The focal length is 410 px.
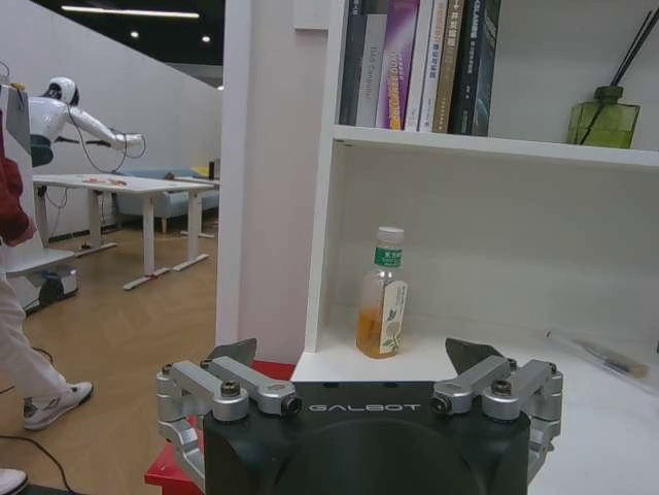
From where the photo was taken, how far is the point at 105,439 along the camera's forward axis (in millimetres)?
1478

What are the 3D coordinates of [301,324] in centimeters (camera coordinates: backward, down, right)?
(-90.6, 15.8, -6.8)

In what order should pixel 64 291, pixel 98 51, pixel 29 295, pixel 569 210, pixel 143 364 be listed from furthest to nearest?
pixel 98 51 > pixel 64 291 > pixel 29 295 > pixel 143 364 > pixel 569 210

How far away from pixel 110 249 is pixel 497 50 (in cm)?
427.7

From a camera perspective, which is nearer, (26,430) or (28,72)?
(26,430)

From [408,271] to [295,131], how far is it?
1.198 ft

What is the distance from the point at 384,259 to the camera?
618 millimetres

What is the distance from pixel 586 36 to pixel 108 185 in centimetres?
323.6

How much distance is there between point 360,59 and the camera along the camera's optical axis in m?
0.61

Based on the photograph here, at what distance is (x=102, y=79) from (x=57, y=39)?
0.62 m

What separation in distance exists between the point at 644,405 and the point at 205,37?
6415mm

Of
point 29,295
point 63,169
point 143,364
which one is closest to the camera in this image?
point 143,364

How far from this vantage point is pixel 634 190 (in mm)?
746

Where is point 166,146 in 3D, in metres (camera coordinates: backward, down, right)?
(-5.694, -1.499, -2.332)

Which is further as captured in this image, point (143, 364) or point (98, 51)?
point (98, 51)

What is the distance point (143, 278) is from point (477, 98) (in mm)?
3174

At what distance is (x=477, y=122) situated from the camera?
2.057 feet

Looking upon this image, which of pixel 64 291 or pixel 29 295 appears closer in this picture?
pixel 29 295

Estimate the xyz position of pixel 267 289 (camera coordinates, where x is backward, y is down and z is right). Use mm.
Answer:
(-900, 80, -143)

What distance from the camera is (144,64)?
17.079 feet

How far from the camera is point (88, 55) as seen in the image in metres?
4.33

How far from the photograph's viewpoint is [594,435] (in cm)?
47.1

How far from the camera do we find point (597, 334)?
31.89 inches
